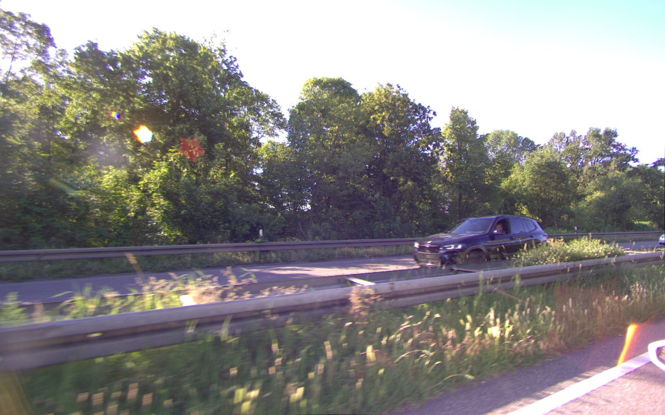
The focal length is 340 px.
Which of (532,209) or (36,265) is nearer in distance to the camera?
(36,265)

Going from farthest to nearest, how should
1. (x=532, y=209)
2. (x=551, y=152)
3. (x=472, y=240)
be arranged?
(x=551, y=152), (x=532, y=209), (x=472, y=240)

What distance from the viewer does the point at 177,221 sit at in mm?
15093

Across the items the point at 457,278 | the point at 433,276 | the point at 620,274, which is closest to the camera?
the point at 457,278

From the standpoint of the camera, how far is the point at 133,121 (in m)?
22.4

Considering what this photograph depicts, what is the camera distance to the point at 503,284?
495 centimetres

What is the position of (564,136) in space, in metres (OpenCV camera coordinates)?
(41.20, -12.71, 61.31)

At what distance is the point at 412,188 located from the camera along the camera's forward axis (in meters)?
21.2

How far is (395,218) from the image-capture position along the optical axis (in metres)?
20.6

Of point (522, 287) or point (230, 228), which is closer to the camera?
point (522, 287)

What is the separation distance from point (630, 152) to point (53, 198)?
74742mm

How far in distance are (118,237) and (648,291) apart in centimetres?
1648

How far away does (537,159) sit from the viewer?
54.6 meters

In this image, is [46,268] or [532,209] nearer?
[46,268]

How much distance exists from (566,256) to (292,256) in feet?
31.8

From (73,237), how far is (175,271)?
5.57m

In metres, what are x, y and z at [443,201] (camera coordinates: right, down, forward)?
(20.14, -1.49, 63.22)

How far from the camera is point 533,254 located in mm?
5994

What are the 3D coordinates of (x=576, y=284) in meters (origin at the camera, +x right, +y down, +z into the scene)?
(4.06, 1.20, 5.73)

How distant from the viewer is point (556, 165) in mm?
51843

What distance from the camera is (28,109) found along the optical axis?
31.3m

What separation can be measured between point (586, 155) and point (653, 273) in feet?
197

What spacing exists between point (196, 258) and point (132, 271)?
2.00m
